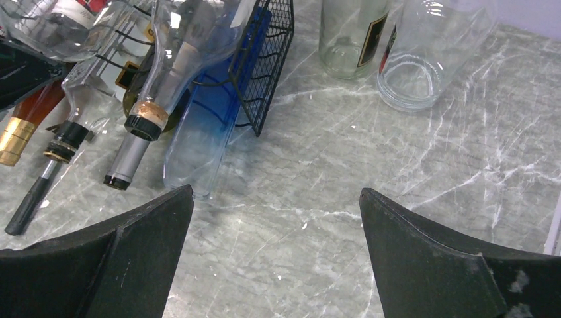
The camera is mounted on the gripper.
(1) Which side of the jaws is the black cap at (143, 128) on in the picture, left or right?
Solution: left
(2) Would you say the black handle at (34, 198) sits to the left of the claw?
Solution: yes
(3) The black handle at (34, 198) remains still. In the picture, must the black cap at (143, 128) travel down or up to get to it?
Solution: down
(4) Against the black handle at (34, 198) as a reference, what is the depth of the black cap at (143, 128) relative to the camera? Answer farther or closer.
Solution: closer
